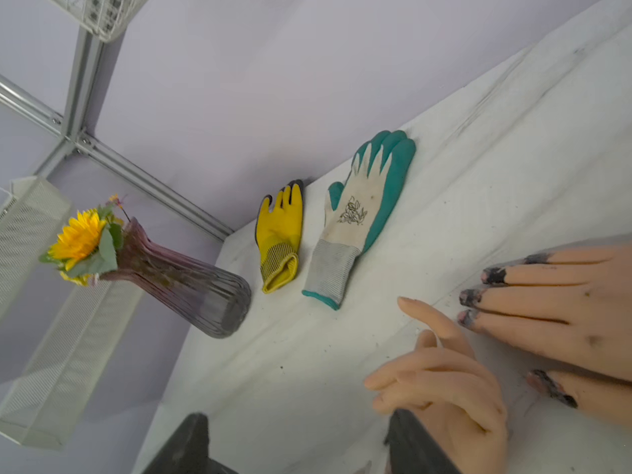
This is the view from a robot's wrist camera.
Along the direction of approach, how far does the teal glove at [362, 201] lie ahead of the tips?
The axial distance from the jaws to the teal glove at [362, 201] is 324mm.

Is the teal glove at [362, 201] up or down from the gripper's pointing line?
To aim directly at the teal glove at [362, 201], the end effector must shift, in its own frame, down.

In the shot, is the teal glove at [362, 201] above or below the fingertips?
In the shot, the teal glove at [362, 201] is above the fingertips.

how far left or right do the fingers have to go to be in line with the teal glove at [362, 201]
The side offset from the fingertips to the teal glove at [362, 201] works out to 79mm to the right.

